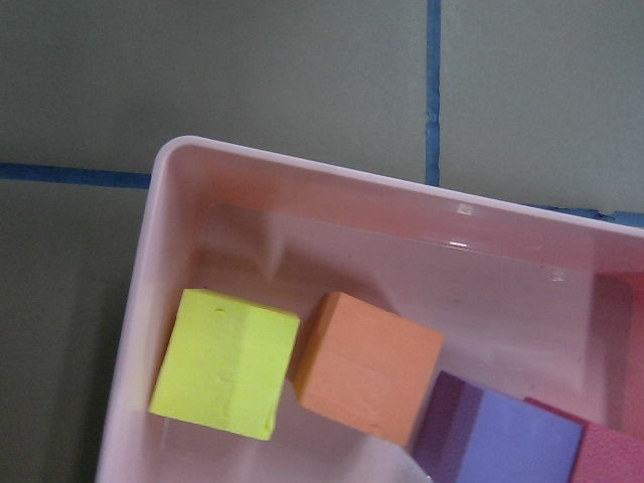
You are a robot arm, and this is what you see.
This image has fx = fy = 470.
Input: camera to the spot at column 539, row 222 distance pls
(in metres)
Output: about 0.231 m
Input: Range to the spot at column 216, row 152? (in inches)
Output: about 8.1 in
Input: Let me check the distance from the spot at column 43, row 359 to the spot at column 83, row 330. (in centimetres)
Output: about 2.8 cm
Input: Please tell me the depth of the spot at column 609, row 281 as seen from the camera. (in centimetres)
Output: about 33.1 cm
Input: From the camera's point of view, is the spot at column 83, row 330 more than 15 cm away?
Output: yes
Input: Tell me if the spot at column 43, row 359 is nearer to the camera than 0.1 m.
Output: no
